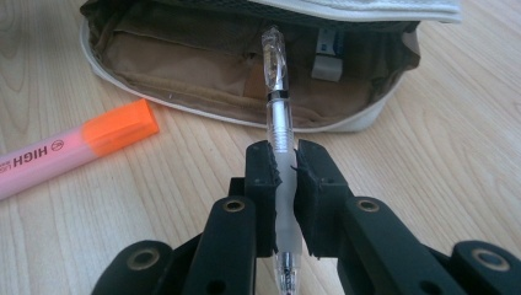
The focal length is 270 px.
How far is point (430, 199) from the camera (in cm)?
14.4
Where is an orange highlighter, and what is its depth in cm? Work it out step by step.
Pixel: (46, 159)
Opposite edges: (66, 132), (80, 165)
Apparent size = √((80 − 66)² + (165 − 132)²) = 36 px
True size ≈ 2.2 cm
Distance from the camera = focal length × true size / apparent size = 270 × 2.2 / 36 = 16.5 cm
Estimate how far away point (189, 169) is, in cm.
16.0
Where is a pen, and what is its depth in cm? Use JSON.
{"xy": [288, 240], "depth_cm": 8.8}
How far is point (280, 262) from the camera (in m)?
0.09
